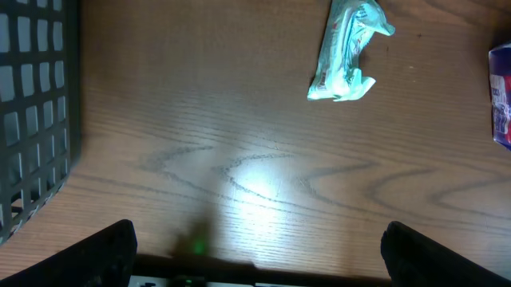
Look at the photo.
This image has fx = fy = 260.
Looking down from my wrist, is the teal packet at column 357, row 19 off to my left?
No.
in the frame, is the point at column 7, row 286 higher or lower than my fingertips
Lower.
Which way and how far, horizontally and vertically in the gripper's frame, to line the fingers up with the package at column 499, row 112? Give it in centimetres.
Right 29.3 centimetres; down 3.1 centimetres.
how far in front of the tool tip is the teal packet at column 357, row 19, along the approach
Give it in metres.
0.204 metres.
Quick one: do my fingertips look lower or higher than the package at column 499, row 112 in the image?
Lower.
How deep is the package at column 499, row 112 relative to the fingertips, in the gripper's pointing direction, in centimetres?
22.6 centimetres.
